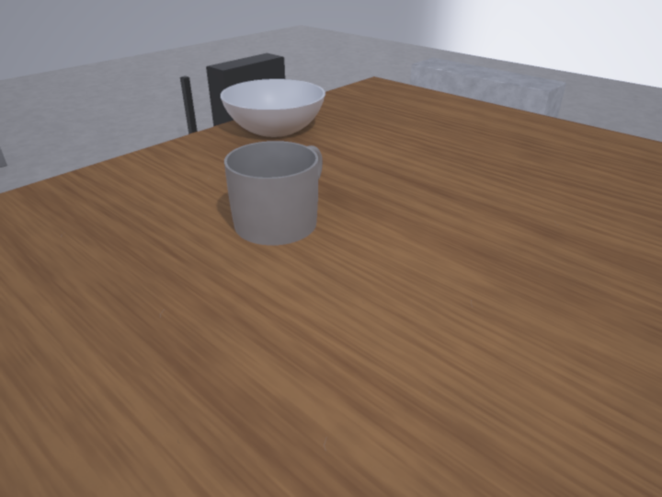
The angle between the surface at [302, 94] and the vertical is 25 degrees.
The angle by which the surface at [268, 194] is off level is 90 degrees.
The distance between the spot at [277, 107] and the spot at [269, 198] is 0.38 meters.
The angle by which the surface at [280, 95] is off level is 61 degrees.
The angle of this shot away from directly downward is 57 degrees.
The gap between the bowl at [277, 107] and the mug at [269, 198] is 0.15 meters.
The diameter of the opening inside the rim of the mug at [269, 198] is 0.08 meters.
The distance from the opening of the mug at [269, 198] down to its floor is 0.06 meters.
